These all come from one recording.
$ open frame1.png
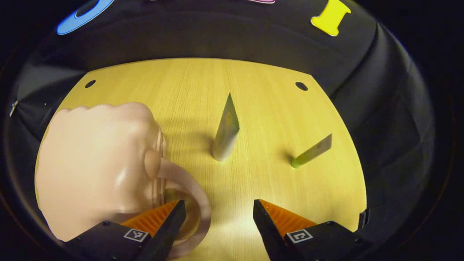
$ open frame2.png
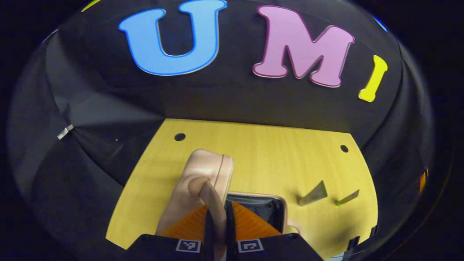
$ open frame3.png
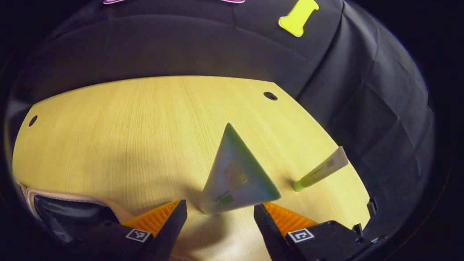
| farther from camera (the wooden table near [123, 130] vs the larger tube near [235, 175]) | wooden table |
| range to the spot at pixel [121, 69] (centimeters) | 29.8 |
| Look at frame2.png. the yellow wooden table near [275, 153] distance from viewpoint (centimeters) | 59.4 |
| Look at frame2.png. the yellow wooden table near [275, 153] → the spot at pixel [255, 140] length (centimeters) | 11.7 |
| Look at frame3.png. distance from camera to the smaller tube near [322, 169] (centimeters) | 19.5 |
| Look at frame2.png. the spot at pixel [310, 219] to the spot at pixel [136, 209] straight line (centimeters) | 62.5 |
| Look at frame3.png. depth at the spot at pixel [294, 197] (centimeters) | 22.5 |
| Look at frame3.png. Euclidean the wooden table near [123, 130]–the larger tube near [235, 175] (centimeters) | 25.3 |
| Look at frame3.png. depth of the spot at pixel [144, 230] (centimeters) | 6.3 |
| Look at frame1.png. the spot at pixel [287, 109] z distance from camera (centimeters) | 40.9 |
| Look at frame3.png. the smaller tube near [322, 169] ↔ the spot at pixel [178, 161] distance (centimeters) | 23.9 |
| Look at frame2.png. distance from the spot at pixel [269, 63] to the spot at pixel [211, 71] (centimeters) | 20.4 |
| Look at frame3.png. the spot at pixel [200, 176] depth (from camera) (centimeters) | 20.9 |
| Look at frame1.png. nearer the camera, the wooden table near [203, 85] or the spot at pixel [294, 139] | spot at pixel [294, 139] |
